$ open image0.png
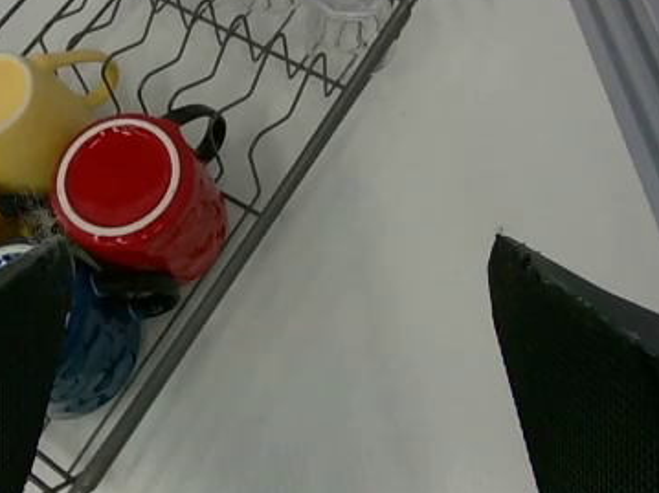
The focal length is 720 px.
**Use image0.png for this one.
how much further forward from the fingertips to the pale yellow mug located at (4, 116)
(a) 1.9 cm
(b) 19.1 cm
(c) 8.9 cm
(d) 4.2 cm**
b

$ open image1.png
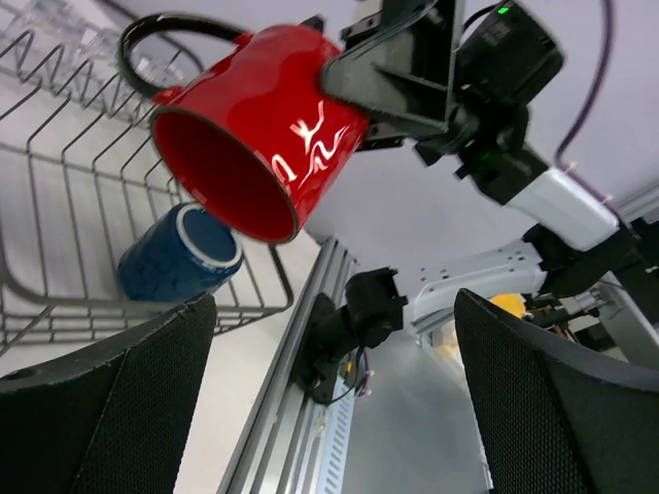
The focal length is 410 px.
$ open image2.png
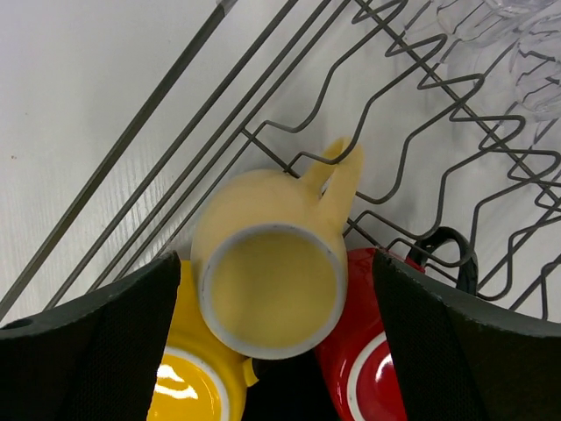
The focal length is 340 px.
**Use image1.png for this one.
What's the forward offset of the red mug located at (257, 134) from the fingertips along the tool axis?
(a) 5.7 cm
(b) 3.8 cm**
a

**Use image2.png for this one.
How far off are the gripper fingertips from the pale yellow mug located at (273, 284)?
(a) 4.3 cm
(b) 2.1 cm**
b

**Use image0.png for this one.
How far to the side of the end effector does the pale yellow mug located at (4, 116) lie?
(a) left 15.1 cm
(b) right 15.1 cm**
a

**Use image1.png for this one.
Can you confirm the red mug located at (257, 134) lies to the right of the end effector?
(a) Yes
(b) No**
b

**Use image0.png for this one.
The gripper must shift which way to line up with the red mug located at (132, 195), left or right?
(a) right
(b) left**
b

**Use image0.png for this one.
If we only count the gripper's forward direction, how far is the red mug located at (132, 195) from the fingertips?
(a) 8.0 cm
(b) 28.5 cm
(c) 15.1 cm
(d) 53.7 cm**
c

